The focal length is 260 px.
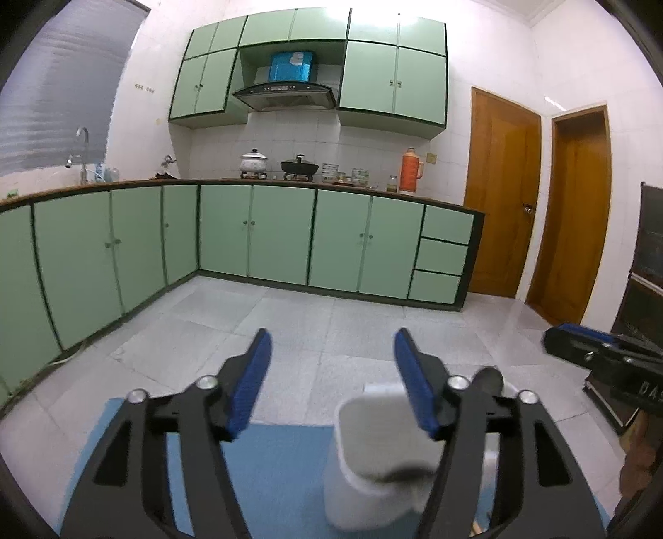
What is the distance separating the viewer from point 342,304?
69.39 inches

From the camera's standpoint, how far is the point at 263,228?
1773 millimetres

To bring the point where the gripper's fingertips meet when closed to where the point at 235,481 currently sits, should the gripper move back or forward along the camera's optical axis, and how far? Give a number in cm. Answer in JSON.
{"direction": "forward", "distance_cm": 3.3}

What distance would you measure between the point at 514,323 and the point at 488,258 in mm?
756

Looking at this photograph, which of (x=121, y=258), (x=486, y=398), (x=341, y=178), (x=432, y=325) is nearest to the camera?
(x=486, y=398)

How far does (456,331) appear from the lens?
1.52m

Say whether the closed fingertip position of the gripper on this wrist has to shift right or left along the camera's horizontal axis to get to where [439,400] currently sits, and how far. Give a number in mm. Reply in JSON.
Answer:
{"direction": "right", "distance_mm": 32}

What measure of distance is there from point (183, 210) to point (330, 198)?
1.08 meters

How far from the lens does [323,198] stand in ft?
5.45

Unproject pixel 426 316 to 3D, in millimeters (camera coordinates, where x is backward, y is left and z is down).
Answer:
(-1708, -661, 312)

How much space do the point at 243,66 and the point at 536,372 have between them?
10.451ft

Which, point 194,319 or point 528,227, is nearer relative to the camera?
point 194,319

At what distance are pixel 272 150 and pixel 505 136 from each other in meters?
2.26

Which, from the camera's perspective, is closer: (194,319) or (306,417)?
(306,417)

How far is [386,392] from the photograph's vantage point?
0.16 metres

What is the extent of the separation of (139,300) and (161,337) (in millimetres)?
360

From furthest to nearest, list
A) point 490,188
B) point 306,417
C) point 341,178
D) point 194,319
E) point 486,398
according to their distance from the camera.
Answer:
point 490,188 → point 341,178 → point 194,319 → point 306,417 → point 486,398

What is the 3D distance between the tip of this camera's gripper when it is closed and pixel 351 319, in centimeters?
145.7

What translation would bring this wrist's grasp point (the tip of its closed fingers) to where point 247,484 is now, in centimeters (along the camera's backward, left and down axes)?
(-3.4, 7.9, 16.0)

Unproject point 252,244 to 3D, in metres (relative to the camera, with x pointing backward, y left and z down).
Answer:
(-1.818, 0.598, -0.211)

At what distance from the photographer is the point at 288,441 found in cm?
22.4

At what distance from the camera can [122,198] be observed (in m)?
0.97

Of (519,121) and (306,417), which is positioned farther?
(519,121)

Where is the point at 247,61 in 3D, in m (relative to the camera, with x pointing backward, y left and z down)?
(-1.624, 0.784, -1.918)

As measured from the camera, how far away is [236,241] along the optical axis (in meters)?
1.83

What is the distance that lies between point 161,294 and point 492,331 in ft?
7.74

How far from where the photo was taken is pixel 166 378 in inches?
32.49
